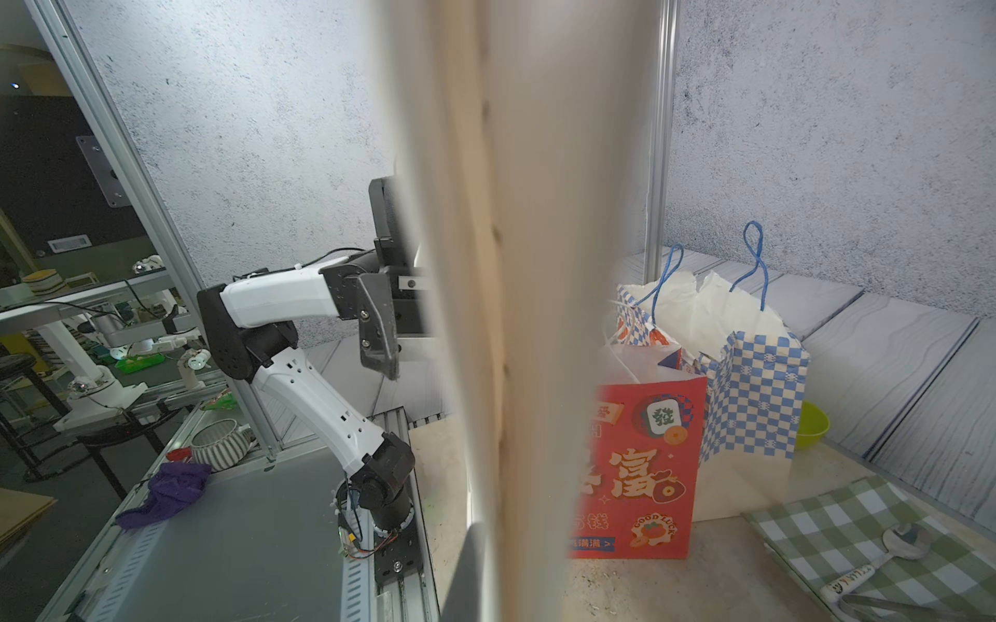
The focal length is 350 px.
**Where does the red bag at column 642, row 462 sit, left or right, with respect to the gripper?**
Right.

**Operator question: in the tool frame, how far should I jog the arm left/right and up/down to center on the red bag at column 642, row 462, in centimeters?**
Right by 18 cm and down by 24 cm.

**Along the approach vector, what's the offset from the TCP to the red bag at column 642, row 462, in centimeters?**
25 cm.

